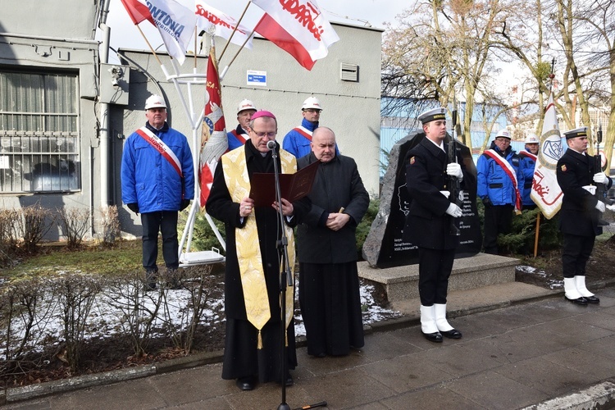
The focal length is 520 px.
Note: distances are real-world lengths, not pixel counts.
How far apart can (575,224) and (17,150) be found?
382 inches

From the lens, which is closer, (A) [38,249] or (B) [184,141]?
(B) [184,141]

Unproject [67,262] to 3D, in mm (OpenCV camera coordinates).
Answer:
(-3611, 870, 7840)

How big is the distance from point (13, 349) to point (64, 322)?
42cm

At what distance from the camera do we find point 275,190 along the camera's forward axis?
11.8ft

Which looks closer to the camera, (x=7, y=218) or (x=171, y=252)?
(x=171, y=252)

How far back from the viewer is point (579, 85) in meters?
17.0

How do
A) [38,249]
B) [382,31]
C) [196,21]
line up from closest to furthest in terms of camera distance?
[196,21]
[38,249]
[382,31]

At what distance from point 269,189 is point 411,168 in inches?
78.8

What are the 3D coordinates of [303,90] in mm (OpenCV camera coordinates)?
(-86, -2660, 12109)

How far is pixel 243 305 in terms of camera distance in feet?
12.6

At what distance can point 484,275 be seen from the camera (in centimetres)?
707

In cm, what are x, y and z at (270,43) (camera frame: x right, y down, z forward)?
(-84, -363, 1173)

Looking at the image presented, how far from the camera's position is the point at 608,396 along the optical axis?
3930 millimetres

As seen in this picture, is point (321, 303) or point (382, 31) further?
point (382, 31)

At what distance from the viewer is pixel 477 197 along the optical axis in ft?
29.9

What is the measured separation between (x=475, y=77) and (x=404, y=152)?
41.4ft

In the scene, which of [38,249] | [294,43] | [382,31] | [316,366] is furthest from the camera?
[382,31]

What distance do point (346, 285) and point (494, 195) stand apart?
497 cm

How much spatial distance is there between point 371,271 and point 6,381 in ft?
13.1

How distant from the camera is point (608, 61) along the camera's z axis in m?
13.1

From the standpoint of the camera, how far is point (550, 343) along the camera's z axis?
16.6 feet

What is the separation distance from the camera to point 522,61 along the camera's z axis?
1873 cm
